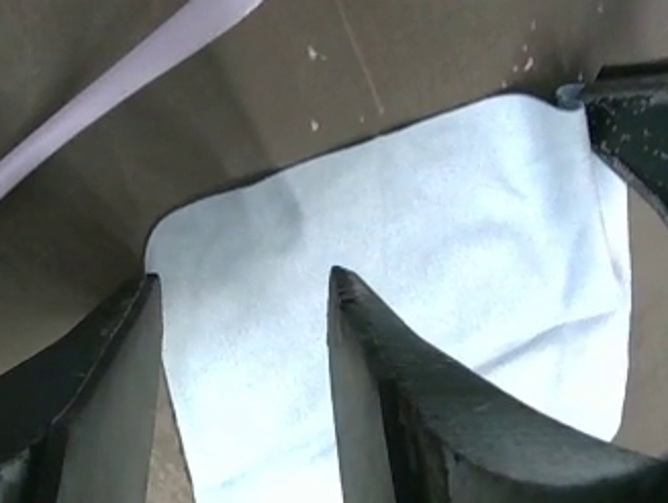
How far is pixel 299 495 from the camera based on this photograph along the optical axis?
201 mm

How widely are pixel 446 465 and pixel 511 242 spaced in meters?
0.14

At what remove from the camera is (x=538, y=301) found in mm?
220

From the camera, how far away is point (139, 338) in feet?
0.39

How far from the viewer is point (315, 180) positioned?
0.16 metres

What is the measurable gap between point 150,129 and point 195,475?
82mm

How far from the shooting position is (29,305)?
13.8cm

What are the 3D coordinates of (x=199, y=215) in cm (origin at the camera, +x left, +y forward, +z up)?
(2.6, 15.0, 0.7)

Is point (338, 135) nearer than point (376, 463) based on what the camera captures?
No

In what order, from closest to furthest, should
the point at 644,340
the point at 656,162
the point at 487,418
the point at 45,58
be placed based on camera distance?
the point at 487,418
the point at 45,58
the point at 656,162
the point at 644,340

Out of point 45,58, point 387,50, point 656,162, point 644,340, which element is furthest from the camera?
point 644,340

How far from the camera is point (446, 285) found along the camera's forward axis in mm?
197

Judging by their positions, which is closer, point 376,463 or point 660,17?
point 376,463

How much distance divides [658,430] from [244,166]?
0.20 m

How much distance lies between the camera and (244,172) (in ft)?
0.50

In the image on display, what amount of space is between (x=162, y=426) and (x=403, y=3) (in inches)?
3.90

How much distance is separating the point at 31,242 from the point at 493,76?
0.10 metres

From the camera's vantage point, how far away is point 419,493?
7.1 centimetres

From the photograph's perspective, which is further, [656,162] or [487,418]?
[656,162]

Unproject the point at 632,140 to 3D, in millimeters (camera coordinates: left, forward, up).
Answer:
(-65, 183, 25)

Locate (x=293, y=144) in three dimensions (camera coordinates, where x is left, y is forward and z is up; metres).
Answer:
(0.008, 0.155, 0.021)

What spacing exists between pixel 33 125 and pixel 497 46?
10.0 cm

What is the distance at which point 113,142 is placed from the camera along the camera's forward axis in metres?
0.13
